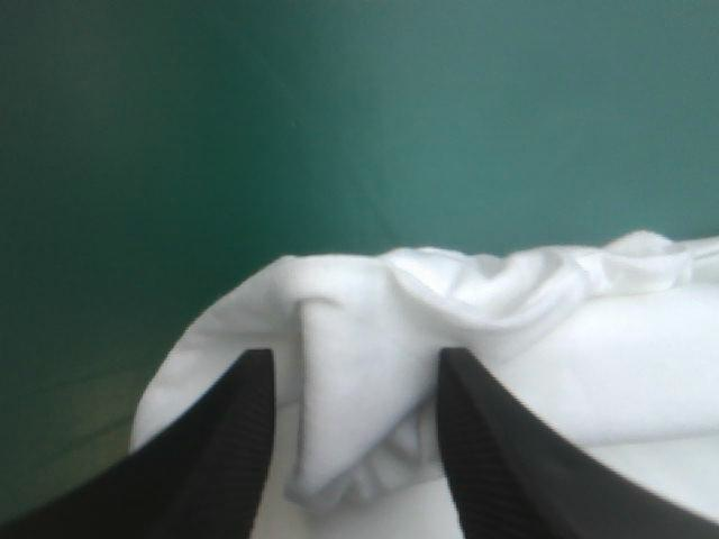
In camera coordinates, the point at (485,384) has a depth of 9.8 centimetres.
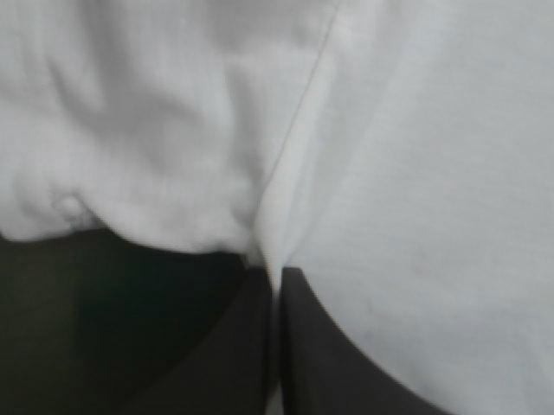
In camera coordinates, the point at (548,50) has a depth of 12.9 centimetres.
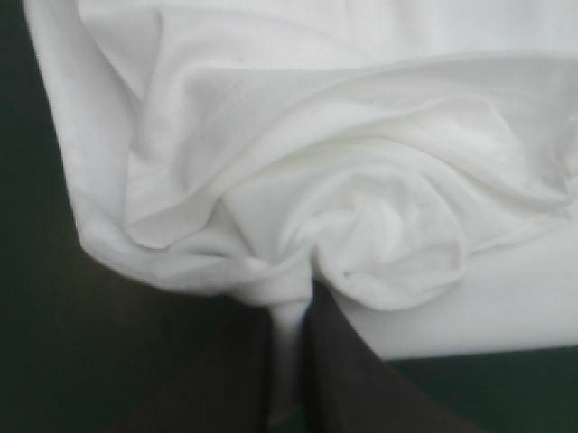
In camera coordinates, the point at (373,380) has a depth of 7.2 centimetres.
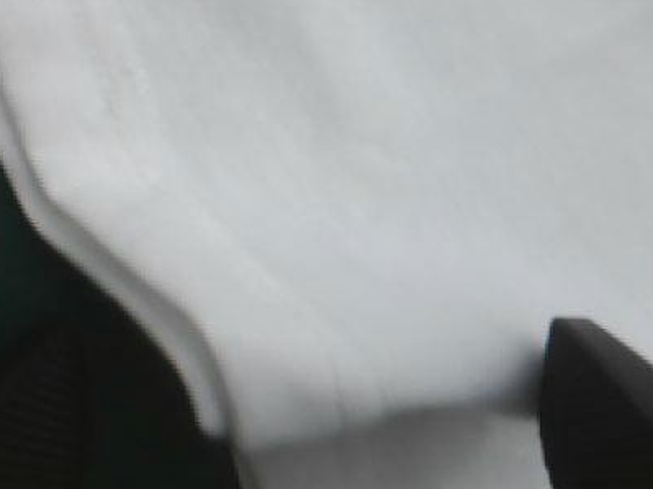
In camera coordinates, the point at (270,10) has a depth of 11.9 centimetres.
